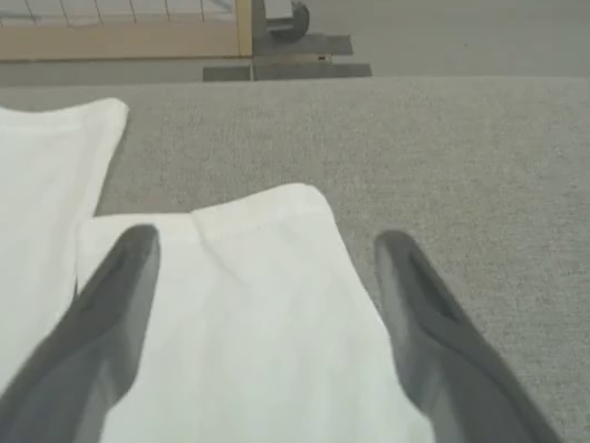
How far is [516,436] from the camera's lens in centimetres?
7.1

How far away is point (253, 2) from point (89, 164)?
2.052 feet

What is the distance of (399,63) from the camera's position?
83.4cm

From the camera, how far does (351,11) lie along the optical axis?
0.898 metres

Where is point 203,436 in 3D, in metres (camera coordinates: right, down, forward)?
(-0.029, 0.068, 0.174)

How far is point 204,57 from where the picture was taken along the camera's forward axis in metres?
0.813

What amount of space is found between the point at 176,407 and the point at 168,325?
0.029m

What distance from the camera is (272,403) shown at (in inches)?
7.14

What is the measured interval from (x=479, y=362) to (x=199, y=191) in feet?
0.555

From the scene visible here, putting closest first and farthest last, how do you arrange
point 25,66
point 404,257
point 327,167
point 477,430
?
point 477,430, point 404,257, point 327,167, point 25,66

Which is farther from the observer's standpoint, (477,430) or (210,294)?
(210,294)

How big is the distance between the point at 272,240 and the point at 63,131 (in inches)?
4.65

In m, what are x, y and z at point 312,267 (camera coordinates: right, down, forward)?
(0.007, 0.017, 0.212)

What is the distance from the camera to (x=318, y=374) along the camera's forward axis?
0.188 m

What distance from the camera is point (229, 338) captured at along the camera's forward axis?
0.194 m

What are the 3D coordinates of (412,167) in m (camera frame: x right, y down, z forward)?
(0.052, -0.024, 0.248)

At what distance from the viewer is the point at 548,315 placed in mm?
206

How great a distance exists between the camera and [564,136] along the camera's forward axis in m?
0.267

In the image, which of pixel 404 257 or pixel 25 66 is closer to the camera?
pixel 404 257

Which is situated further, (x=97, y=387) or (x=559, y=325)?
(x=559, y=325)

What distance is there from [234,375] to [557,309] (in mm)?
118

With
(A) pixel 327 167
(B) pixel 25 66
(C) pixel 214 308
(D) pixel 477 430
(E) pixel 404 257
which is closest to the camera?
(D) pixel 477 430

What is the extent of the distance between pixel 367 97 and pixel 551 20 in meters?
0.751
